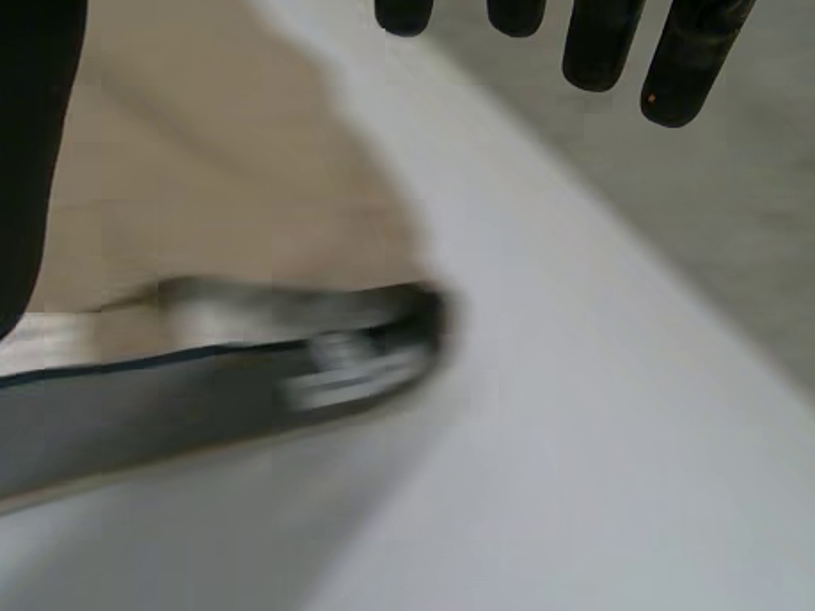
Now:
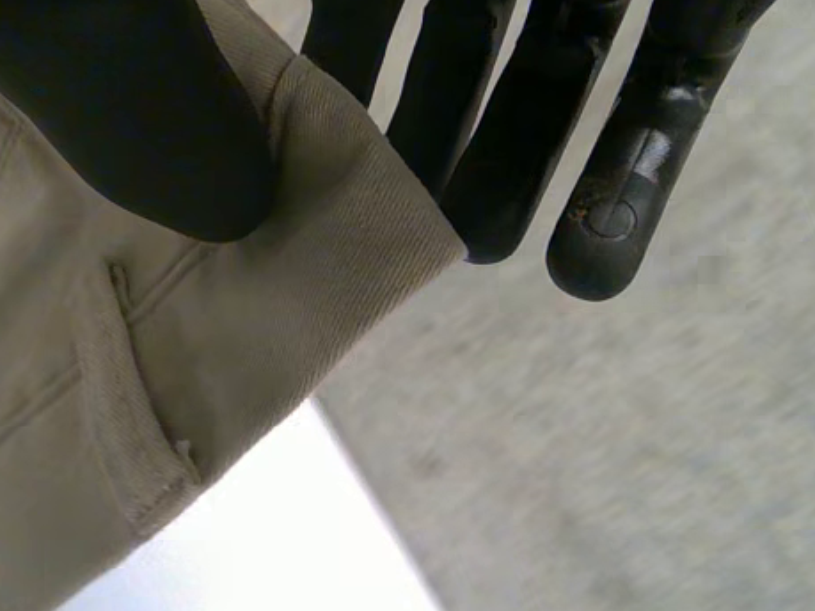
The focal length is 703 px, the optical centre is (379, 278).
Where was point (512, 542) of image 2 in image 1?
[700, 147]
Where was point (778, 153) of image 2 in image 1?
out of view
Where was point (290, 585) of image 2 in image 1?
[494, 201]
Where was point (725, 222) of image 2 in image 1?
out of view
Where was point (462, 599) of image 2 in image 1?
[657, 219]
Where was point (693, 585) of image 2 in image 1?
out of view
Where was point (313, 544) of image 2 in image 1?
[504, 176]
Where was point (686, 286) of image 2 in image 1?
out of view
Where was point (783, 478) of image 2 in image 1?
out of view
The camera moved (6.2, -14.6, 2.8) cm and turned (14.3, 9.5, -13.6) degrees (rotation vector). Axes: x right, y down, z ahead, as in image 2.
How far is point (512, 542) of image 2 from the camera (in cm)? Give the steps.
Same point in image 1: (700, 147)
Lens distortion: small
Corrected for the turn = (700, 147) rotated by (-14.3, -9.5, 13.6) degrees = (568, 386)
Shift in y = 386 - 542 = -156 px
Pixels from centre = 386 - 278 = 108 px
Depth = (focal length * move down - pixels from centre * move ahead) / shift = (703 * (-14.6) - 108 * 2.8) / (-156) = (-10263.8 - 302.4) / (-156) = -10566.2 / (-156) = 67.7 cm
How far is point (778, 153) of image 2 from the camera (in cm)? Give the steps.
Same point in image 1: out of view, so can't triangulate
Estimated depth: about 58.5 cm
